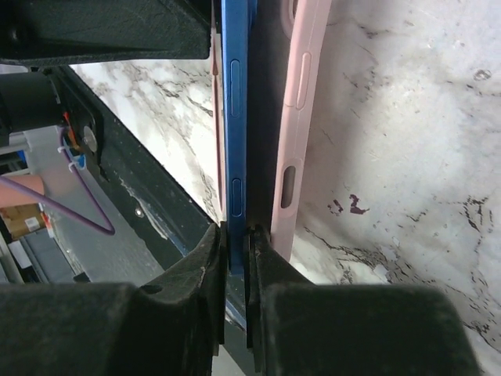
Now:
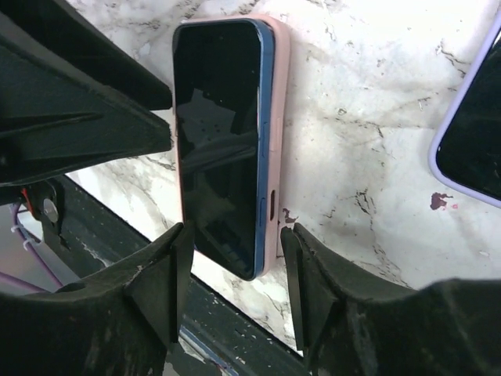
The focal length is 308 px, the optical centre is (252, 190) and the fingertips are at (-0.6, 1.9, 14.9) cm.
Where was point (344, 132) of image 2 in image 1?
[474, 109]
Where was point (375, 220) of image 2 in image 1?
[486, 241]
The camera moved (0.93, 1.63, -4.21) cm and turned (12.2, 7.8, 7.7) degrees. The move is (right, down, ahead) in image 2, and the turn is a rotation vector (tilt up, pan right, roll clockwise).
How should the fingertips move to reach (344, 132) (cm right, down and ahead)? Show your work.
In image 1: (474, 109)
Lens distortion: small
With the camera's turn undone = (474, 109) rotated by (-12.2, -7.8, -7.7) degrees = (402, 157)
Disparity in x = 402 - 344 = 58 px
Pixels from centre = 402 - 252 = 150 px
Depth = (focal length * move right - pixels from centre * move ahead) / disparity = (308 * 0.93 - 150 * (-4.21)) / 58 = (286.44 - (-631.5)) / 58 = 917.94 / 58 = 15.8 cm
Right of the camera = (x - centre x) * depth / focal length = (344 - 252) * 15.8 / 308 = 4.7 cm
Down from the camera = (y - centre y) * depth / focal length = (132 - 190) * 15.8 / 308 = -3.0 cm
From the fingertips = (right, down, depth) - fingertips = (4.7, -3.0, 15.8) - (-0.6, 1.9, 14.9) = (5.3, -4.9, 0.9) cm
Between the fingers? no
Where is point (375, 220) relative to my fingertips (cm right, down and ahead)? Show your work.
In image 1: (486, 241)
Lens distortion: small
With the camera's turn undone = (486, 241) rotated by (-12.2, -7.8, -7.7) degrees = (443, 275)
Disparity in x = 443 - 375 = 68 px
Pixels from centre = 443 - 252 = 191 px
Depth = (focal length * move right - pixels from centre * move ahead) / disparity = (308 * 0.93 - 191 * (-4.21)) / 68 = (286.44 - (-804.11)) / 68 = 1090.55 / 68 = 16.0 cm
Right of the camera = (x - centre x) * depth / focal length = (375 - 252) * 16.0 / 308 = 6.4 cm
Down from the camera = (y - centre y) * depth / focal length = (220 - 190) * 16.0 / 308 = 1.6 cm
From the fingertips = (right, down, depth) - fingertips = (6.4, 1.6, 16.0) - (-0.6, 1.9, 14.9) = (7.0, -0.3, 1.1) cm
Between the fingers? no
